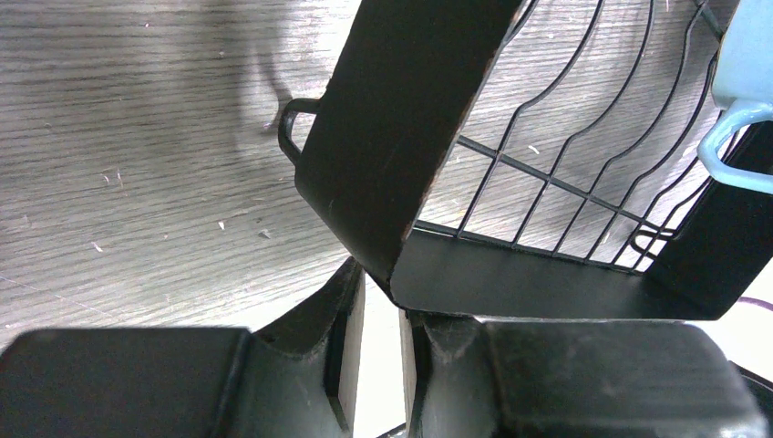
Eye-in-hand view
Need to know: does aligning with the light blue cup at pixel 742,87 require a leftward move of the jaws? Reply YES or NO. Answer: NO.
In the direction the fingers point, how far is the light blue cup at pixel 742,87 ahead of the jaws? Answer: About 0.075m.
